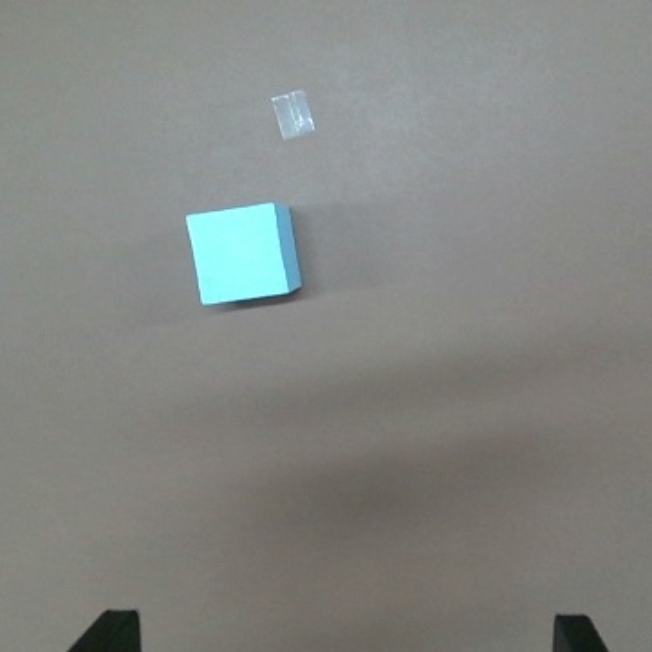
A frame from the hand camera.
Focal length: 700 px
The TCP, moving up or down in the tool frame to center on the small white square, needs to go 20.6 cm up.
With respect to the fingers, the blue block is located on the left.
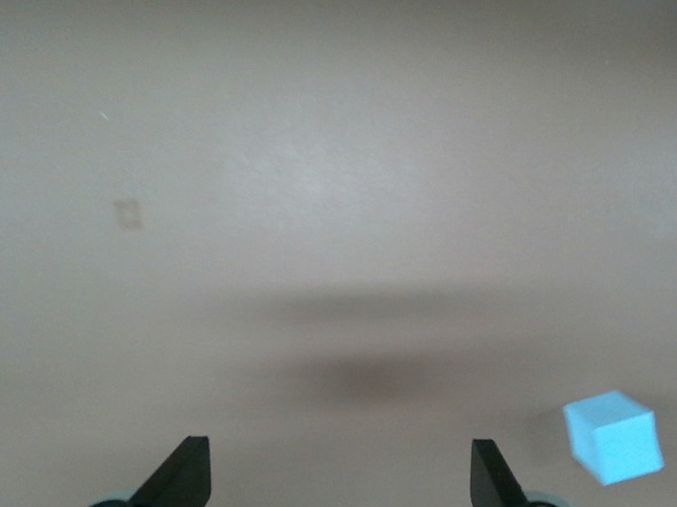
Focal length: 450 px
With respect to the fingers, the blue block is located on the right.
